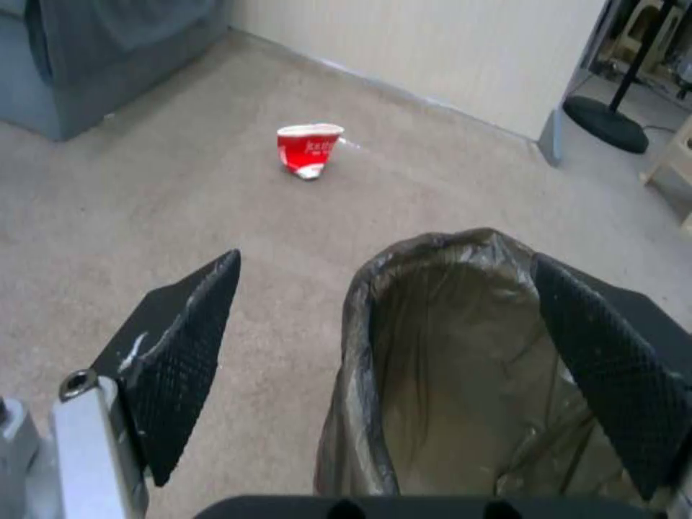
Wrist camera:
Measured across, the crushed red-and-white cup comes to 4.8 inches.
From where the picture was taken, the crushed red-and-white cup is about 30.2 inches away.
